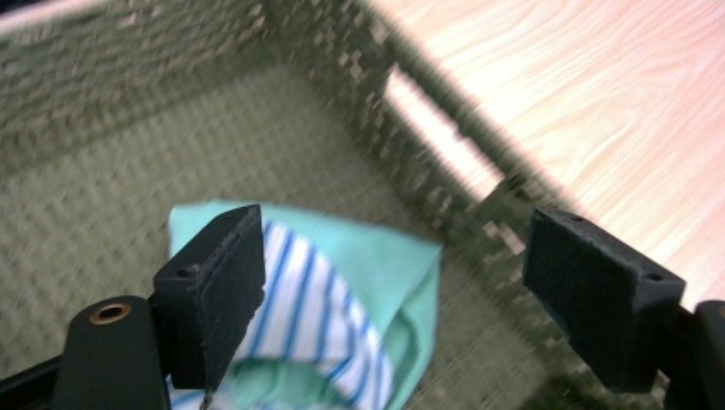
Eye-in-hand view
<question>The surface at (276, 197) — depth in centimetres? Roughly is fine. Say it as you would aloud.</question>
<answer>Twenty-five centimetres.</answer>
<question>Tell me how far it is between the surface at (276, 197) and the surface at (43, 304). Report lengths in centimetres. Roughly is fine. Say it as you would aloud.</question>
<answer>Fifteen centimetres.</answer>
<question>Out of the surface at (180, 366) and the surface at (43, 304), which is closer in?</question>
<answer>The surface at (180, 366).</answer>
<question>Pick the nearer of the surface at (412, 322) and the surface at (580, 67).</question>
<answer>The surface at (412, 322).</answer>
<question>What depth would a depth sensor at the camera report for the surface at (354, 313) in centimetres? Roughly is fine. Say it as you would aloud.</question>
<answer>Twenty centimetres.</answer>
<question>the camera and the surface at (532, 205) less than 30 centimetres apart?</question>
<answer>Yes.</answer>
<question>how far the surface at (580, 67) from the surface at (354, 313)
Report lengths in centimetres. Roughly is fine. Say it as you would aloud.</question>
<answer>Thirty-one centimetres.</answer>
